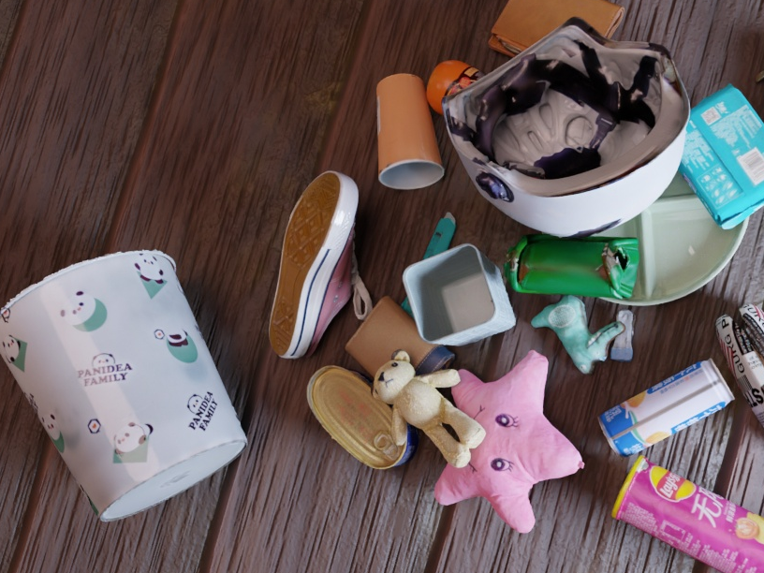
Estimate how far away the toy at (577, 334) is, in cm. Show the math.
Edge pixels: (549, 305), (606, 359)
Actual size across the view ~ 8.7 cm
Size in pixels = sqrt((606 - 549)**2 + (359 - 305)**2) = 79 px
Focal length ~ 860 px
Depth = focal length * actual size / size in pixels = 860 * 8.7 / 79 = 94.7 cm
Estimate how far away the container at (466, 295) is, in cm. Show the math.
Edge pixels: (409, 313), (504, 280)
Actual size across the view ~ 11.2 cm
Size in pixels = sqrt((504 - 409)**2 + (313 - 280)**2) = 101 px
Depth = focal length * actual size / size in pixels = 860 * 11.2 / 101 = 95.4 cm
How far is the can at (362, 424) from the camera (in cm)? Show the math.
Edge pixels: (314, 372), (402, 464)
Actual size across the view ~ 15.0 cm
Size in pixels = sqrt((402 - 314)**2 + (464 - 372)**2) = 127 px
Depth = focal length * actual size / size in pixels = 860 * 15.0 / 127 = 101.6 cm
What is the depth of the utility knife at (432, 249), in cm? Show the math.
Edge pixels: (452, 214), (407, 314)
Actual size across the view ~ 13.1 cm
Size in pixels = sqrt((452 - 407)**2 + (314 - 214)**2) = 110 px
Depth = focal length * actual size / size in pixels = 860 * 13.1 / 110 = 102.4 cm
